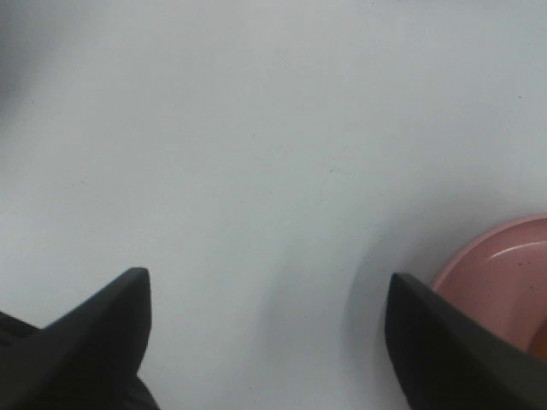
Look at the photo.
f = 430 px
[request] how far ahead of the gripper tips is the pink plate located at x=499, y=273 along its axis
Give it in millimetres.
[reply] Around 128mm
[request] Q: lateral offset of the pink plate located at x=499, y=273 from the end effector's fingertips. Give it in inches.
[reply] Right by 5.6in
